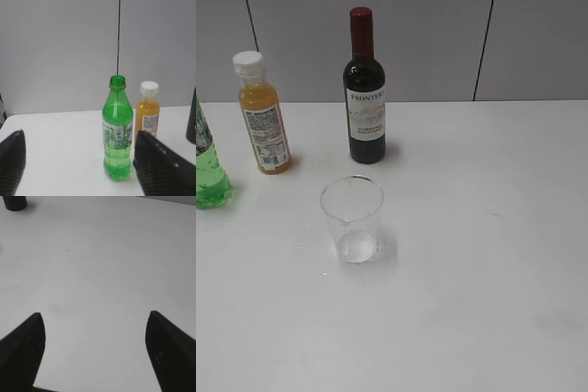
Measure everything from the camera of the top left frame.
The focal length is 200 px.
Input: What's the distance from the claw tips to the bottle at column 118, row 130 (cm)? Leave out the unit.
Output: 27.9
